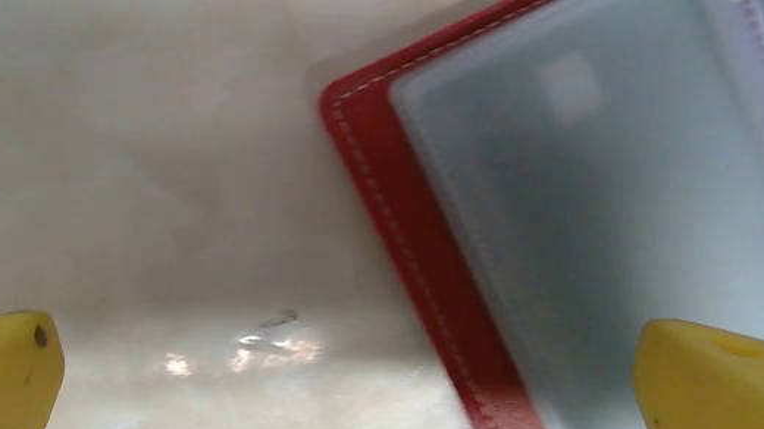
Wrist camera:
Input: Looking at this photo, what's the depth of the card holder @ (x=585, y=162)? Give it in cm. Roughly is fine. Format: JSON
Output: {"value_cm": 11}
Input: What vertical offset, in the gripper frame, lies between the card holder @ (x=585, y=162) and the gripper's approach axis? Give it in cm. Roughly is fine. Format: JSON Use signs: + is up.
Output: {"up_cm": 2}
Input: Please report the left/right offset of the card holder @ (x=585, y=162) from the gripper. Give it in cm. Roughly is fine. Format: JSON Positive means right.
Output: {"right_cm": 5}
